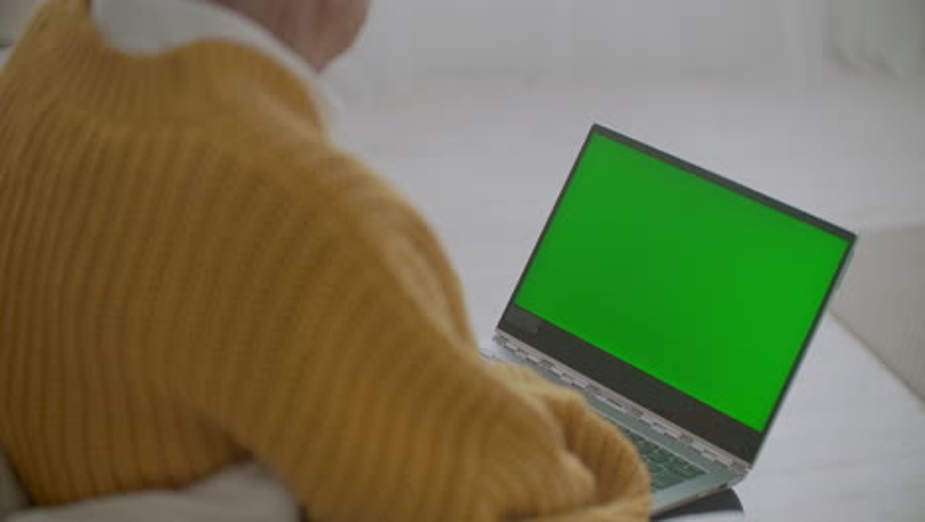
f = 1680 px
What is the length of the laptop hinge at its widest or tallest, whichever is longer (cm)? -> Maybe 27 centimetres.
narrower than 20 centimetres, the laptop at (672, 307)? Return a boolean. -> False
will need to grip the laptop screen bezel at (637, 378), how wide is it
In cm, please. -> I'd say 28 centimetres.
